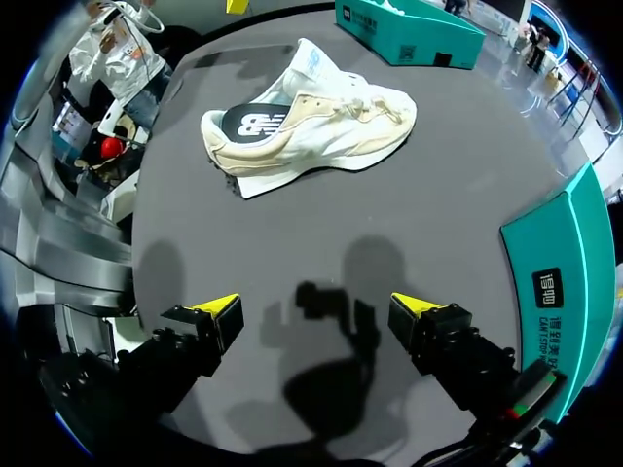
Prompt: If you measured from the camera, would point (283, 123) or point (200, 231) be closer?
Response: Point (283, 123) is nearer the lens.

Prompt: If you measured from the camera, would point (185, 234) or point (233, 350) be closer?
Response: Point (233, 350) is nearer the lens.

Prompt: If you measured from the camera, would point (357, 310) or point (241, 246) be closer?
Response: Point (357, 310) is nearer the lens.

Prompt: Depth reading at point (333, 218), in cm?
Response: 25.2 cm.

